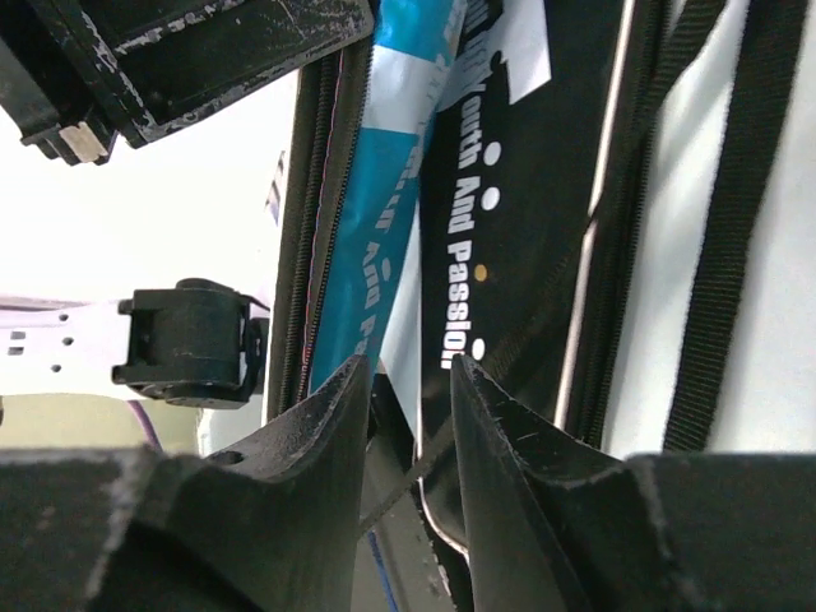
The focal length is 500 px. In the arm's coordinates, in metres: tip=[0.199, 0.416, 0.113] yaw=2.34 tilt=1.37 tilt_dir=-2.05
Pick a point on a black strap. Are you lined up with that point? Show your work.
Black strap: pixel (769, 51)
Where the gripper would land, going straight down: (586, 385)
Gap right in the image ≈ 0.079 m
Gap up in the image ≈ 0.099 m
Image right, in the arm's axes = (cos(yaw), sin(yaw)) = (cos(2.34), sin(2.34)) = (-0.696, 0.718)
Image up, in the arm's axes = (-sin(yaw), cos(yaw)) = (-0.718, -0.696)
Move = gap right × image right + gap up × image up = 0.079 × (-0.696, 0.718) + 0.099 × (-0.718, -0.696) = (-0.126, -0.012) m
Goal = tip + move = (0.199, 0.416) + (-0.126, -0.012) = (0.073, 0.404) m
Distance to move = √((-0.126)² + (-0.012)²) = 0.127 m
Lined up (within 0.02 m)? 0.127 ≥ 0.02, so no
